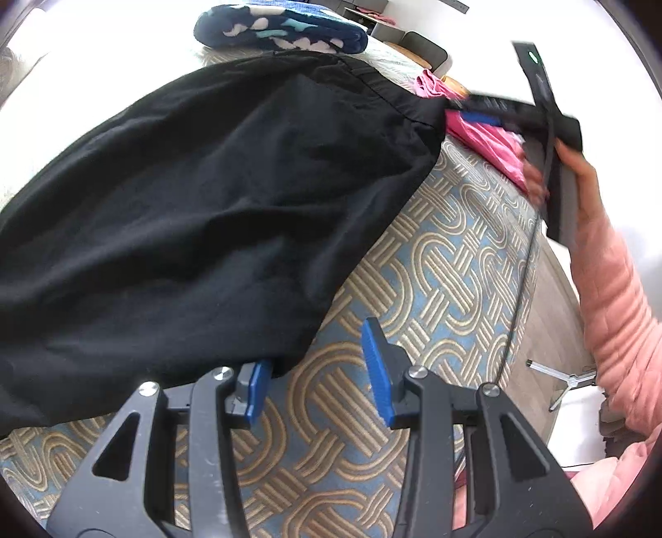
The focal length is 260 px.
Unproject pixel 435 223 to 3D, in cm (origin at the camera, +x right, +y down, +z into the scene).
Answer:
(10.5, -3.8, 21.4)

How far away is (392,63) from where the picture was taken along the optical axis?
419 mm

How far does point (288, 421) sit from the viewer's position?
0.12 meters

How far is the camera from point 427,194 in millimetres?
225

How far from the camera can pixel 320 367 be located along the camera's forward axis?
13.7cm

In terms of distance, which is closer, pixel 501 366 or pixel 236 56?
pixel 501 366

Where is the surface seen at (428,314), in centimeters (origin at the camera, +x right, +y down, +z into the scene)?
(7.9, 3.6, 17.2)

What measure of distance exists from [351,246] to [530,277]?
0.26 metres

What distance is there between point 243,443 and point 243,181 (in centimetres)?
15.5

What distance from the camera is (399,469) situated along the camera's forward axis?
0.390ft

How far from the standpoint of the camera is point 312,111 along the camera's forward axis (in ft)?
0.63

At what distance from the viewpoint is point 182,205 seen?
5.31 inches

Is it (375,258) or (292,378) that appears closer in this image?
(292,378)

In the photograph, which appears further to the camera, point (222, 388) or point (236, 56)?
point (236, 56)

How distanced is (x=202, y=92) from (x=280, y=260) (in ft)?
0.53

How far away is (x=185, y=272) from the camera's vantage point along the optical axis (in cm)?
12.2

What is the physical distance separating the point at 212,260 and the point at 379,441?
14.5 cm

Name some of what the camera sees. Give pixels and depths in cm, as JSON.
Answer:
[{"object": "patterned bedcover", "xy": [455, 248], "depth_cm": 21.2}]
